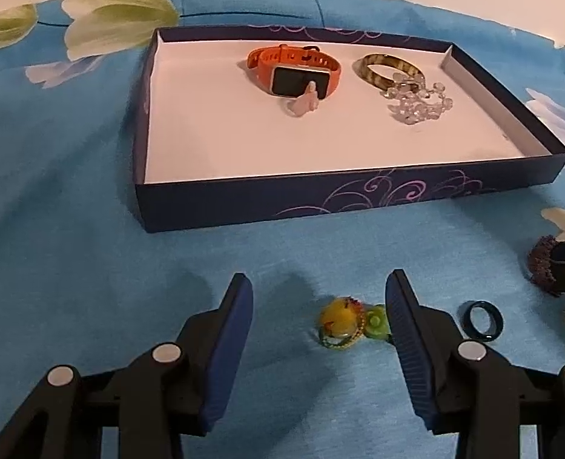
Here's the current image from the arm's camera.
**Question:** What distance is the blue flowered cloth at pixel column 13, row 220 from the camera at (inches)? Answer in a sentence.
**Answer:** The image puts the blue flowered cloth at pixel column 13, row 220 at a depth of 6.4 inches.

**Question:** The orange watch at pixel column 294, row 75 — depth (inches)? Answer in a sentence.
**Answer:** The estimated depth of the orange watch at pixel column 294, row 75 from the camera is 9.8 inches.

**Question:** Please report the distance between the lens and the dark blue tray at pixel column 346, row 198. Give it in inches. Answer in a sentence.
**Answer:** The z-distance from the camera to the dark blue tray at pixel column 346, row 198 is 7.5 inches.

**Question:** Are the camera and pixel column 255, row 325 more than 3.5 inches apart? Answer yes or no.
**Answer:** Yes.

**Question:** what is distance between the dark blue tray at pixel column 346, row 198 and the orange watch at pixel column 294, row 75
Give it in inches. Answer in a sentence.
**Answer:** The estimated distance from the orange watch at pixel column 294, row 75 to the dark blue tray at pixel column 346, row 198 is 4.5 inches.

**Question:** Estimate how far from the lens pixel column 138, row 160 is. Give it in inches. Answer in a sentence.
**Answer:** From the lens, pixel column 138, row 160 is about 6.5 inches away.

